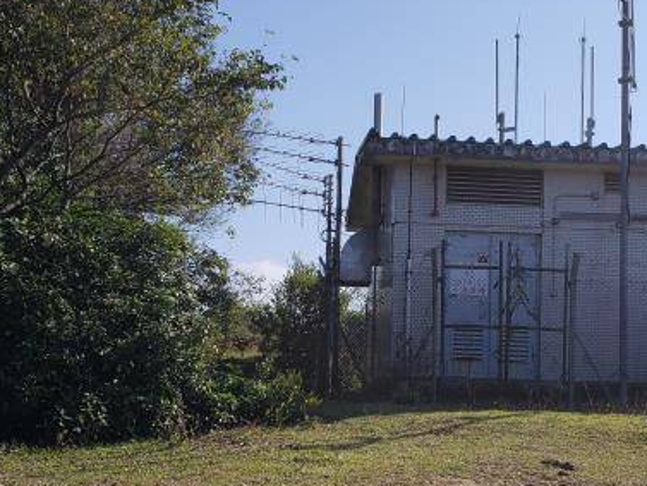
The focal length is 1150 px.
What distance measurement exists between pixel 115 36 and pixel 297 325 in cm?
613

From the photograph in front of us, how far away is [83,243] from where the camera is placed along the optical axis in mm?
10771

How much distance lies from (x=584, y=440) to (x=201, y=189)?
6.19 metres

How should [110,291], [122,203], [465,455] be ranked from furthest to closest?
[122,203] → [110,291] → [465,455]

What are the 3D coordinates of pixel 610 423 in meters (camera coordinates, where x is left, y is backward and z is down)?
(-2.77, -10.90, 1.74)

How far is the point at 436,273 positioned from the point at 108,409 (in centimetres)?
556

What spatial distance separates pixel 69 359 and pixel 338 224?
6.66m

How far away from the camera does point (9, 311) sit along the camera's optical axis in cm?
1027

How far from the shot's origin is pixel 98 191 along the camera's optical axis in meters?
13.9

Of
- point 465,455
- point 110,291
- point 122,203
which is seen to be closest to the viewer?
point 465,455

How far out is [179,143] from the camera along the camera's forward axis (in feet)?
43.3

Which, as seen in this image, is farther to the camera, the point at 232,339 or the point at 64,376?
the point at 232,339

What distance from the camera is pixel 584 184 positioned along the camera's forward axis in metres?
16.1

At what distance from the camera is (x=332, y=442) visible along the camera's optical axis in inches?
388

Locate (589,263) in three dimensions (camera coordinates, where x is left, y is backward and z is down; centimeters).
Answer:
(-371, -1582, 28)

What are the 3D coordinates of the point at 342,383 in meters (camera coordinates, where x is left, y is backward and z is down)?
(-0.26, -15.86, 1.94)

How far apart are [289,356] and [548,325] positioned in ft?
12.2

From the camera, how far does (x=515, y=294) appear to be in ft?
49.6

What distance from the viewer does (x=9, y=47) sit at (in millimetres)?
11694

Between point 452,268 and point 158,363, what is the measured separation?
17.9 feet

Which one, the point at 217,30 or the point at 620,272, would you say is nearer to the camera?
the point at 217,30

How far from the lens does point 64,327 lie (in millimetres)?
10302

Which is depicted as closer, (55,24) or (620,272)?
(55,24)
